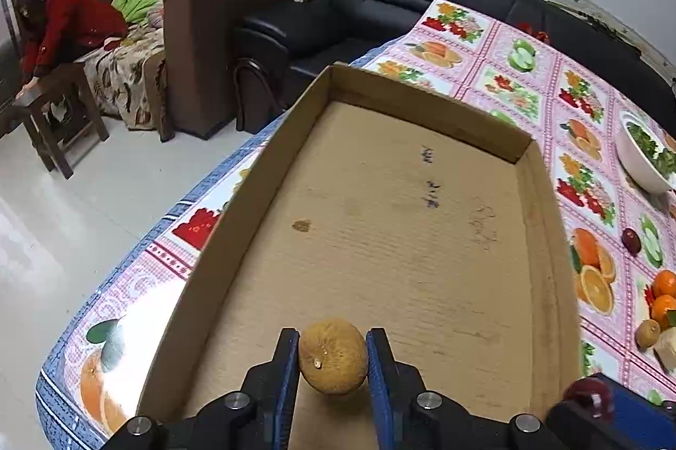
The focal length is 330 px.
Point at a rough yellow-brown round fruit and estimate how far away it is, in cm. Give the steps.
Position in the image: (333, 356)
Edge pixels: (333, 318), (333, 395)
Apparent size = 395 - 318 = 77 px
Real size ≈ 2.7 cm
Depth = focal length × real size / apparent size = 330 × 2.7 / 77 = 11.6 cm
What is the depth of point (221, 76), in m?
1.213
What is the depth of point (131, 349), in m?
0.153
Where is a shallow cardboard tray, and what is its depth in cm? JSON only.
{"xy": [548, 223], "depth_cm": 21.3}
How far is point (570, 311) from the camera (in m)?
0.164
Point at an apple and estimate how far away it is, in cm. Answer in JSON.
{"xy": [587, 393], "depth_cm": 9.4}
